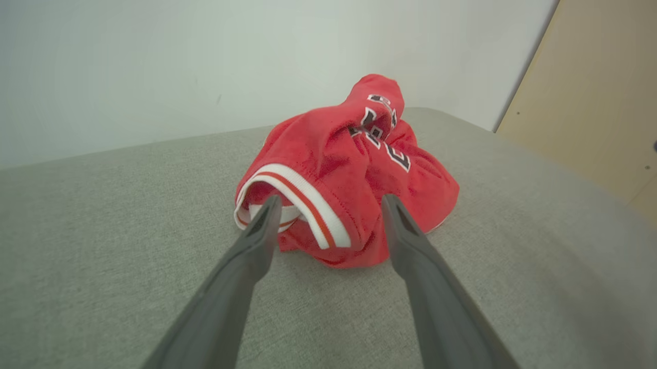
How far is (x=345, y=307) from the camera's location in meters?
0.167

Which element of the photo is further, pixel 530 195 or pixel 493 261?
pixel 530 195

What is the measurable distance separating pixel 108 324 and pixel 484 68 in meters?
1.184

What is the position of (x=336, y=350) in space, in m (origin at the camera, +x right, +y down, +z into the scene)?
(0.004, 0.092, 0.147)

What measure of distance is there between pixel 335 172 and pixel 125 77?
0.459 m

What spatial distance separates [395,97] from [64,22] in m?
0.469

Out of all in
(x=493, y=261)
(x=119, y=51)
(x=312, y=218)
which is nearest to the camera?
(x=312, y=218)

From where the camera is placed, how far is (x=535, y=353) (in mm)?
166

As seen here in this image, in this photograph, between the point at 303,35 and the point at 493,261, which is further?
the point at 303,35

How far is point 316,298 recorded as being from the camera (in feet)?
0.553

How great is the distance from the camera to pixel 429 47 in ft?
2.343

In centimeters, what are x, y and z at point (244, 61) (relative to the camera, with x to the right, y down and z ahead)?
(-16.5, -26.3, 47.8)

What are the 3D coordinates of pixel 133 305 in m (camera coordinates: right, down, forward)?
(-0.119, 0.066, 0.146)

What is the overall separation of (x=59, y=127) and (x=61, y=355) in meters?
0.434

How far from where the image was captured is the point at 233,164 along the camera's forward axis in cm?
27.8

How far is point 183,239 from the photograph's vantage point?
0.615 ft

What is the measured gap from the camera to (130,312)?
142 mm

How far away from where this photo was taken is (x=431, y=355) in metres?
0.064

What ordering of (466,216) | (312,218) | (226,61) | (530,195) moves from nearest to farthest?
(312,218) < (466,216) < (530,195) < (226,61)

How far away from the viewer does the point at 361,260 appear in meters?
0.166

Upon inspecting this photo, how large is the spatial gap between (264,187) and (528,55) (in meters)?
1.393

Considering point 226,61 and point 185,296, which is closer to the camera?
point 185,296

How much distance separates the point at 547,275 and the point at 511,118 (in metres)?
1.195
